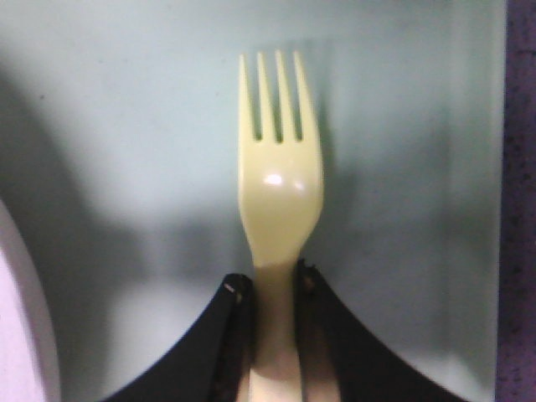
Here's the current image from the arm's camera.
**How far past the fingertips, in the pointing direction, is the plate at (118, 94)?**
About 0.027 m.

**Robot, is the fork at (280, 169) under 0.016 m from your finger tips?**
No.

**Is it a move to the right to line the TCP up with the plate at (118, 94)?**
No.

**Gripper frame: the plate at (118, 94)'s up/down offset from the tool axis?**
Up by 0.055 m.

